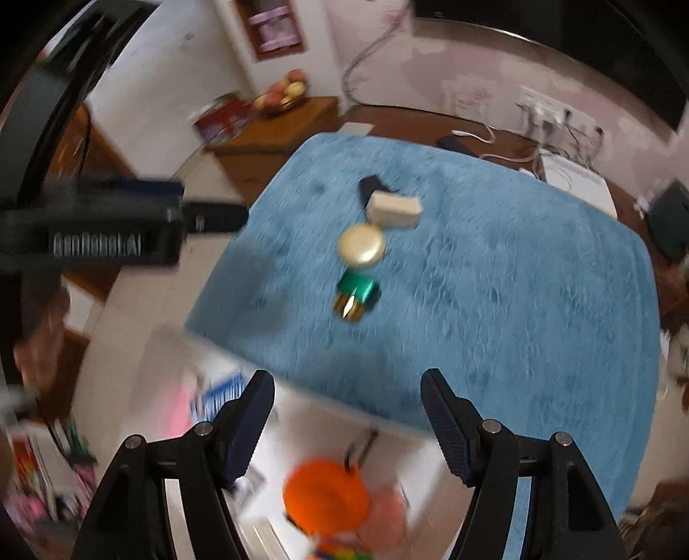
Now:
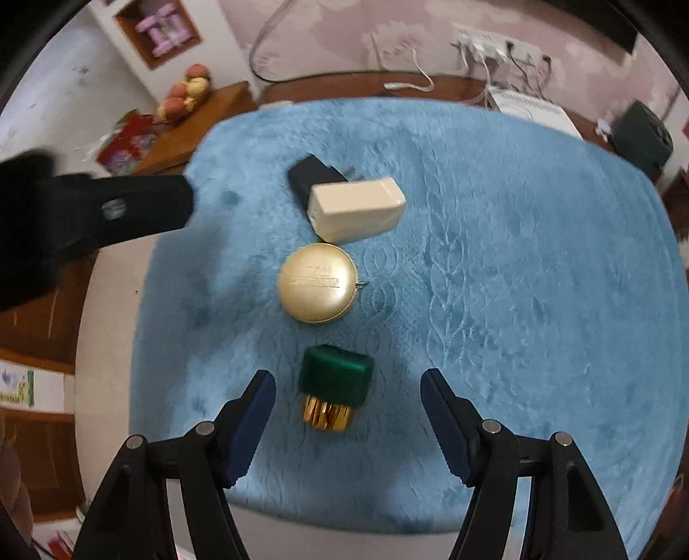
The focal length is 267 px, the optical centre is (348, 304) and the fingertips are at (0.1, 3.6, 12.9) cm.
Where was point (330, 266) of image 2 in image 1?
[371, 238]
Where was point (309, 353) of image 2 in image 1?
[348, 271]
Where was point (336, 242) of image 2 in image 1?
[377, 226]
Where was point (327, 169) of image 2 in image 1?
[384, 186]
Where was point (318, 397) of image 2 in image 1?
[345, 294]
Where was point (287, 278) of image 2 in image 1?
[345, 237]
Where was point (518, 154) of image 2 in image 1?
[516, 200]
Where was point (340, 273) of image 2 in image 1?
[376, 243]
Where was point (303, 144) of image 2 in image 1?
[373, 167]
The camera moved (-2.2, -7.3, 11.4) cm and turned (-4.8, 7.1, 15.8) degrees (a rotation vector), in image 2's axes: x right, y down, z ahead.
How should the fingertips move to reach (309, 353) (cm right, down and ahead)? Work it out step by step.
Same point in image 1: (348, 271)
Lens distortion: small
Corrected for the turn = (348, 271) rotated by (4.8, -7.1, -15.8) degrees = (303, 254)
Disparity in y = 254 − 353 = -99 px
Pixels from centre = 254 − 304 = -50 px
Depth = (focal length × move down − pixels from centre × move ahead) ÷ disparity = (267 × (-7.3) − (-50) × 11.4) ÷ (-99) = (-1949.1 − (-570)) ÷ (-99) = -1379.1 ÷ (-99) = 13.9 cm
Right of the camera = (x − centre x) × depth ÷ focal length = (309 − 348) × 13.9 ÷ 267 = -2.0 cm
Down from the camera = (y − centre y) × depth ÷ focal length = (353 − 304) × 13.9 ÷ 267 = 2.6 cm
From the fingertips = (right, down, depth) − fingertips = (-2.0, 2.6, 13.9) − (0.1, 3.6, 12.9) = (-2.1, -1.0, 1.0) cm
Would closing now pinch that exact spot? maybe
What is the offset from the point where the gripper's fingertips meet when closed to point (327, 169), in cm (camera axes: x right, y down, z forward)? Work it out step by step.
Same point in image 1: (384, 186)
Lens distortion: too large to triangulate
Estimated depth ≈ 18.0 cm
Right of the camera ≈ -1.5 cm
Down from the camera ≈ -10.0 cm
From the fingertips = (right, down, depth) − fingertips = (-1.5, -10.0, 18.0) − (0.1, 3.6, 12.9) = (-1.6, -13.6, 5.1) cm
Would closing now pinch that exact spot? no
